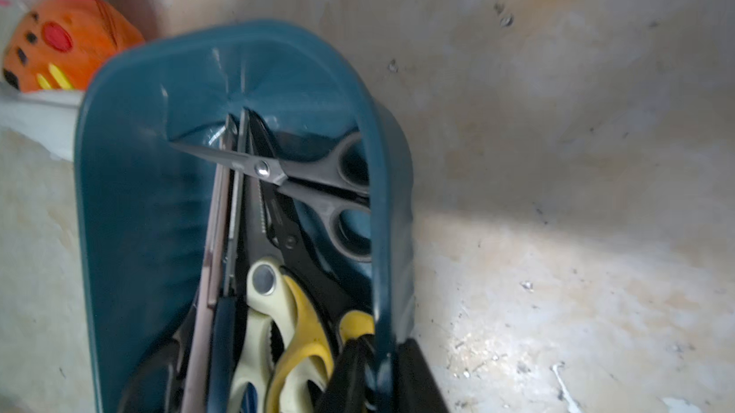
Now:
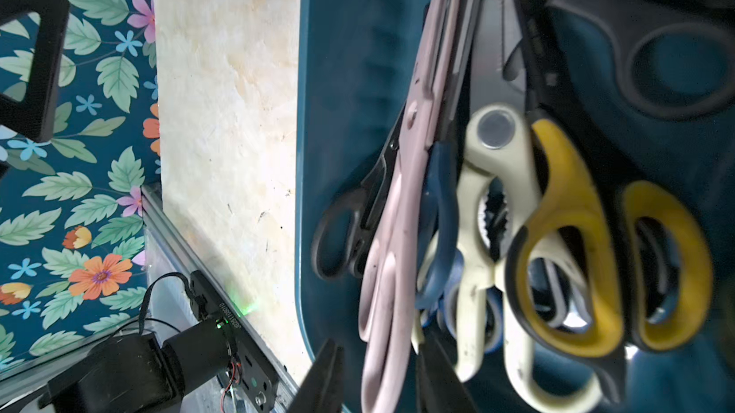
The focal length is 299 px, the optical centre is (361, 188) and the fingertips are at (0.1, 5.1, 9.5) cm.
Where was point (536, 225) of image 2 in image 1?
[282, 362]
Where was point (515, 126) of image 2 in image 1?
[275, 277]
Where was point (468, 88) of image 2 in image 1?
[244, 248]
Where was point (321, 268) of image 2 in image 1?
out of view
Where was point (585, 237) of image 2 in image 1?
[324, 361]
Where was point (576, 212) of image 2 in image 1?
[311, 345]
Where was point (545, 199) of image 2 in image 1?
[291, 336]
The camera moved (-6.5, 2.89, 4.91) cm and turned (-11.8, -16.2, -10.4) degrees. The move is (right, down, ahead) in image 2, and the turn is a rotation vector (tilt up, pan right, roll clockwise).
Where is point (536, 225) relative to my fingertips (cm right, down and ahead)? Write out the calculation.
Same point in image 1: (282, 362)
Lens distortion: small
Corrected for the turn = (282, 362) rotated by (11.8, 16.2, 10.4) degrees = (350, 275)
Shift in x = 350 - 536 = -186 px
Pixels from centre = 350 - 361 = -11 px
Depth = (focal length * move right - pixels from centre * move ahead) / shift = (299 * (-6.5) - (-11) * 4.91) / (-186) = (-1943.5 - (-54.01)) / (-186) = -1889.49 / (-186) = 10.2 cm
Right of the camera = (x - centre x) * depth / focal length = (536 - 361) * 10.2 / 299 = 6.0 cm
Down from the camera = (y - centre y) * depth / focal length = (225 - 188) * 10.2 / 299 = 1.3 cm
Offset = (right, down, depth) - fingertips = (6.0, 1.3, 10.2) - (0.1, 5.1, 9.5) = (5.9, -3.8, 0.7) cm
Between the fingers? no
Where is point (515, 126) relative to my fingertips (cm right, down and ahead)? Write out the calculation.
Same point in image 1: (275, 277)
Lens distortion: small
Corrected for the turn = (275, 277) rotated by (11.8, 16.2, 10.4) degrees = (355, 202)
Shift in x = 355 - 515 = -160 px
Pixels from centre = 355 - 361 = -6 px
Depth = (focal length * move right - pixels from centre * move ahead) / shift = (299 * (-6.5) - (-6) * 4.91) / (-160) = (-1943.5 - (-29.46)) / (-160) = -1914.04 / (-160) = 12.0 cm
Right of the camera ~ 6.2 cm
Down from the camera ~ -2.3 cm
Offset = (right, down, depth) - fingertips = (6.2, -2.3, 12.0) - (0.1, 5.1, 9.5) = (6.1, -7.4, 2.5) cm
Between the fingers? no
